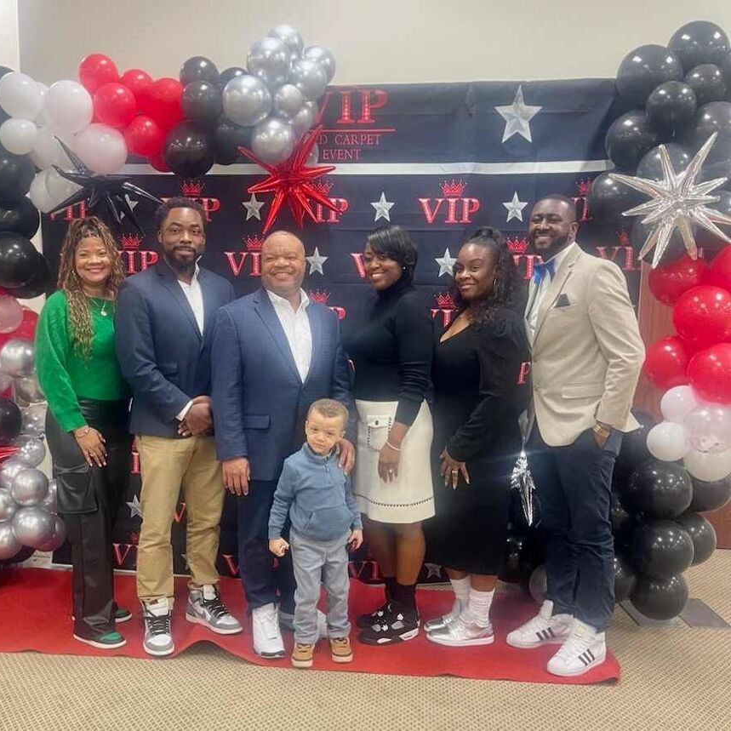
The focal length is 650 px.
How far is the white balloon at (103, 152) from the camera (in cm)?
262.7
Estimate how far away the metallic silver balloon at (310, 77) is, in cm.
254.7
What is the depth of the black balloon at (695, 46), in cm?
242.4
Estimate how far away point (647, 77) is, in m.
2.43
